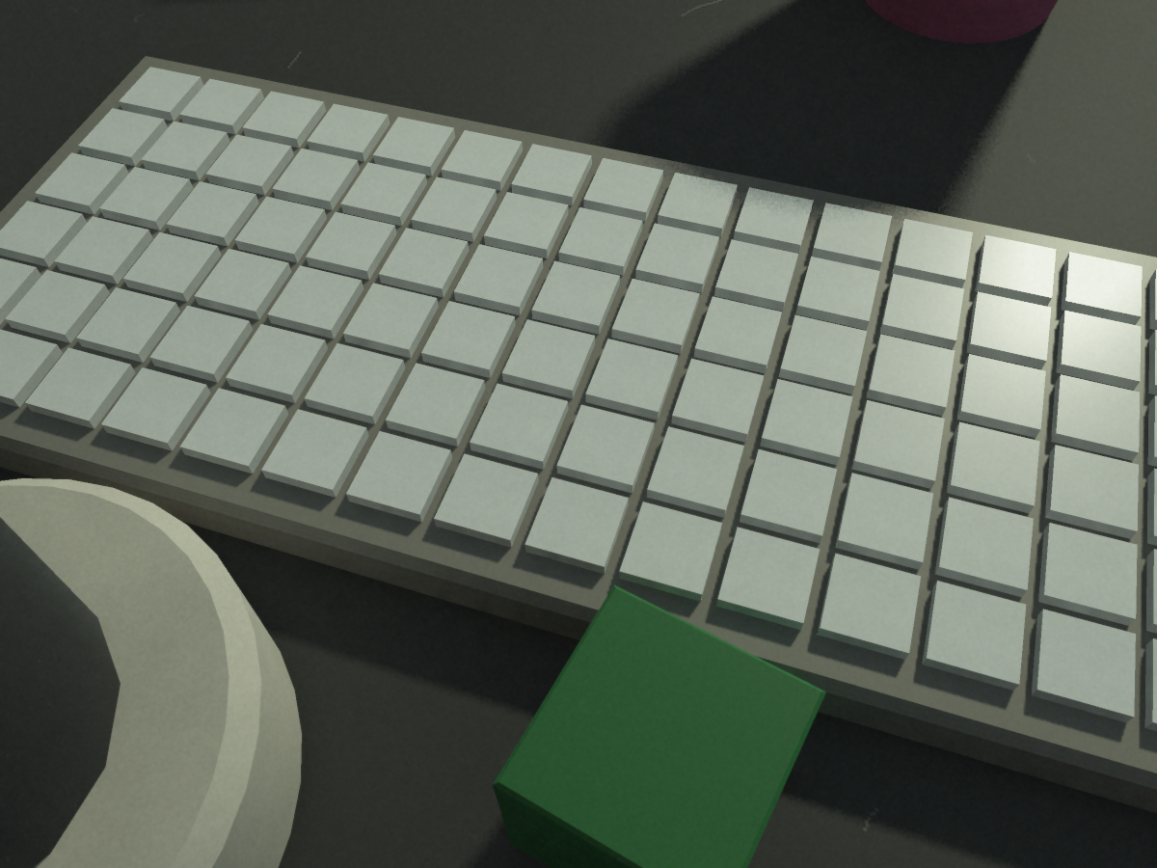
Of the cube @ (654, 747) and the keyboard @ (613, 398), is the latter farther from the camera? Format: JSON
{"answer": true}
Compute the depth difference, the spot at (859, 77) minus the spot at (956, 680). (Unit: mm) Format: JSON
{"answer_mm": 121}
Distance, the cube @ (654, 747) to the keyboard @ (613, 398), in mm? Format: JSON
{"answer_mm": 83}
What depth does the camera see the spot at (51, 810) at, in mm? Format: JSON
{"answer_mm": 144}
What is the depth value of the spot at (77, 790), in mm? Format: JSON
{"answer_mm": 149}
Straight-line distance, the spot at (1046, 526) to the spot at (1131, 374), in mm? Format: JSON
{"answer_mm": 44}
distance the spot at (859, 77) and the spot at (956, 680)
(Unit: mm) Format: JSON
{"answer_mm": 194}
